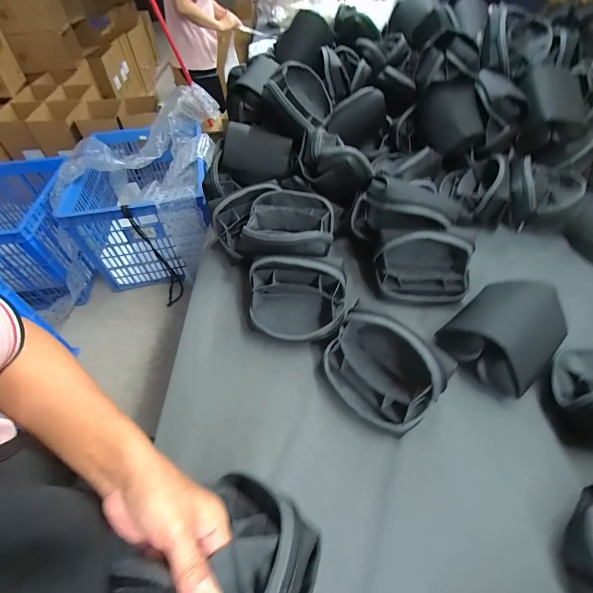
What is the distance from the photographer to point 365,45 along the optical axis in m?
0.949

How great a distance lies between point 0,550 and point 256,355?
1.323ft

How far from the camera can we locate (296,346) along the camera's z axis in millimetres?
551

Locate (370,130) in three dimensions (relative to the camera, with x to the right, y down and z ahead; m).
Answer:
(0.212, -0.472, 0.880)

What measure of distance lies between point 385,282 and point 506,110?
56.4 cm

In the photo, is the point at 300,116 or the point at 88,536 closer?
the point at 88,536

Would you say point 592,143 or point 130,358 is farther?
point 130,358

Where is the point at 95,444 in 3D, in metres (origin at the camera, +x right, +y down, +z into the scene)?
(-0.156, 0.115, 0.239)

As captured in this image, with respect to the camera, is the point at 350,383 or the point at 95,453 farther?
the point at 350,383

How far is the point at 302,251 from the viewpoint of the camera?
538 millimetres

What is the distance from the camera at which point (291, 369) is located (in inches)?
21.00

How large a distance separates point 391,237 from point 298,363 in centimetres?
27.0

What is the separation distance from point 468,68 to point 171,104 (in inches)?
90.55

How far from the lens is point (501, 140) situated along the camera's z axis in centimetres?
78.7

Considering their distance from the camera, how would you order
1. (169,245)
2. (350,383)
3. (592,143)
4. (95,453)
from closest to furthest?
(95,453) < (350,383) < (592,143) < (169,245)

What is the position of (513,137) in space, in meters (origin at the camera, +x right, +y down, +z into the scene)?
(0.546, -0.400, 0.776)

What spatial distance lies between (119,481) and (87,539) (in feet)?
0.120

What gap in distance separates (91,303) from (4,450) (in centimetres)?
197.9

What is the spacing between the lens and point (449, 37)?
0.697 metres

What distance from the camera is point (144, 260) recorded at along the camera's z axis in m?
1.831

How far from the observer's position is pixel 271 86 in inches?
28.33

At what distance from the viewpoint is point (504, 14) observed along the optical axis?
0.789m

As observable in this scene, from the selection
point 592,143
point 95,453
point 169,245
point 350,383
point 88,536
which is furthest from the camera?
point 169,245
